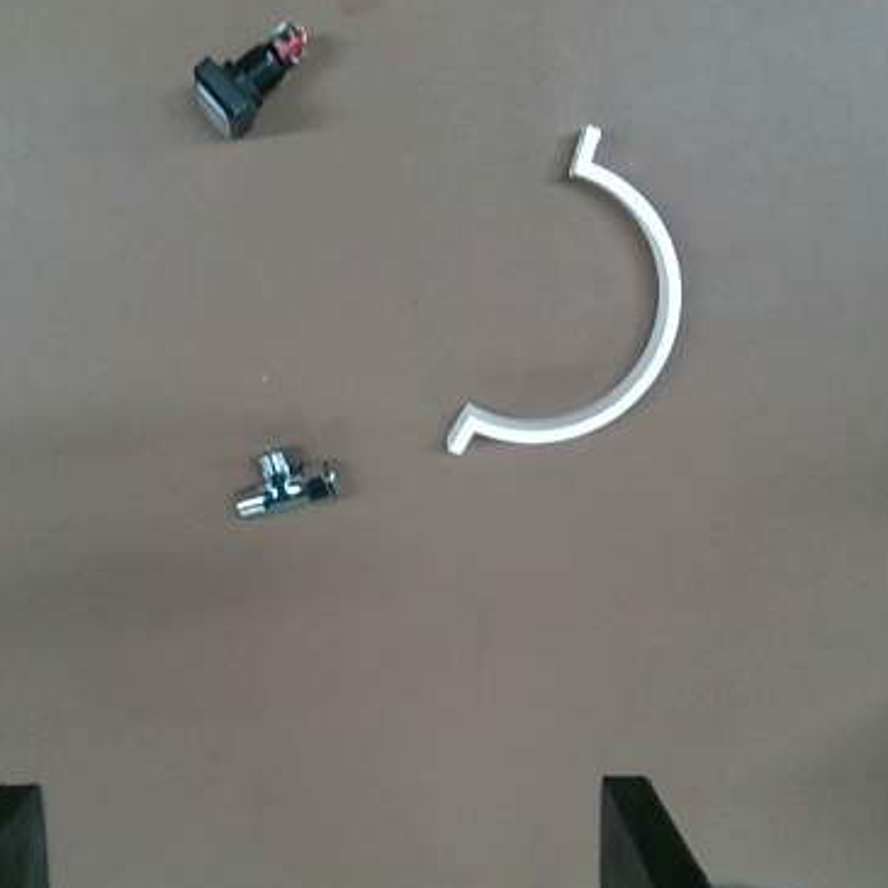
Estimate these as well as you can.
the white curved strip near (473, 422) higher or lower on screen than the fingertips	Higher
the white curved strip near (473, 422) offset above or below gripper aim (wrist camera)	1.7 inches up
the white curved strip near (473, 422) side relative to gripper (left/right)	Right
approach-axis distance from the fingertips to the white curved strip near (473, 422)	15.1 inches
